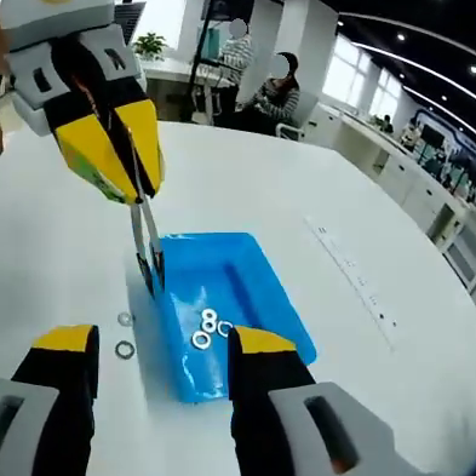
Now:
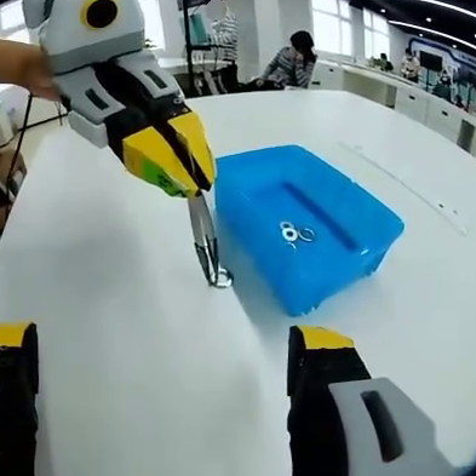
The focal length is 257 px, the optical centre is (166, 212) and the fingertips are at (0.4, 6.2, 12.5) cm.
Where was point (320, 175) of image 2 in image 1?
[258, 271]
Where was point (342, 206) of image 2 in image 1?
[267, 312]
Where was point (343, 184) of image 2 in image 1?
[275, 290]
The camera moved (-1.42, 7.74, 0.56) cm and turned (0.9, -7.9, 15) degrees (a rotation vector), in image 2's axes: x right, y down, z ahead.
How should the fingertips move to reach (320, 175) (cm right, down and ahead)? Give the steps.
In image 1: (258, 271)
Lens distortion: too large to triangulate
Estimated depth ≈ 24.0 cm
Right of the camera ≈ 16.7 cm
Down from the camera ≈ -4.1 cm
Offset = (right, down, depth) - fingertips = (16.7, -4.1, 24.0) - (0.4, 6.2, 12.5) = (16.3, -10.3, 11.5) cm
Would closing now pinch that exact spot? no
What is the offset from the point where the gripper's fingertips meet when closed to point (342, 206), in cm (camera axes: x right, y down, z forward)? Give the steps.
In image 1: (267, 312)
Lens distortion: too large to triangulate
Estimated depth ≈ 21.4 cm
Right of the camera ≈ 17.6 cm
Down from the camera ≈ -0.6 cm
Offset = (right, down, depth) - fingertips = (17.6, -0.6, 21.4) - (0.4, 6.2, 12.5) = (17.2, -6.8, 8.9) cm
Would closing now pinch that exact spot? no
